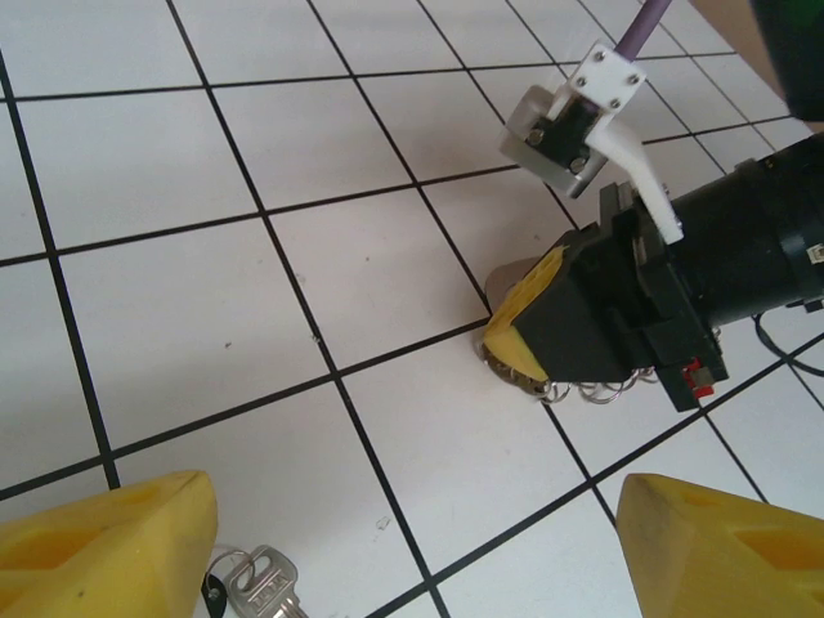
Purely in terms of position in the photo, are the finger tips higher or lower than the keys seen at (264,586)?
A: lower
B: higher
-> B
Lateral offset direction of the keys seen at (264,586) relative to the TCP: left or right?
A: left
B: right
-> A
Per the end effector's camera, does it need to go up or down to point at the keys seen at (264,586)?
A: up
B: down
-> B
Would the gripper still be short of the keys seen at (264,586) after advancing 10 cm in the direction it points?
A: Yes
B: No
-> B
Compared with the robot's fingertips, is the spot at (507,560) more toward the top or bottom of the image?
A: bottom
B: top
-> A
